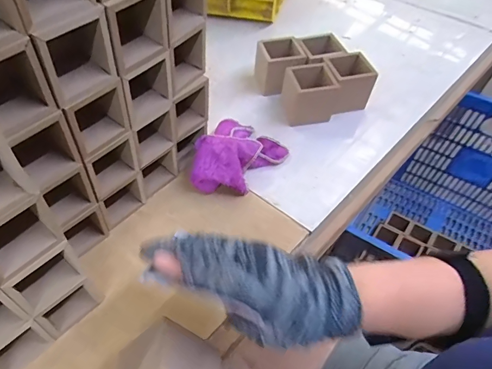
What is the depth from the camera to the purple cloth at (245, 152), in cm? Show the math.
Opposite edges: (193, 157), (287, 156)
Actual size across the view ~ 12.7 cm
Apparent size = sqrt((287 - 193)**2 + (157 - 156)**2) = 94 px
Focal length ~ 370 px
Depth = focal length * actual size / apparent size = 370 * 12.7 / 94 = 50.0 cm
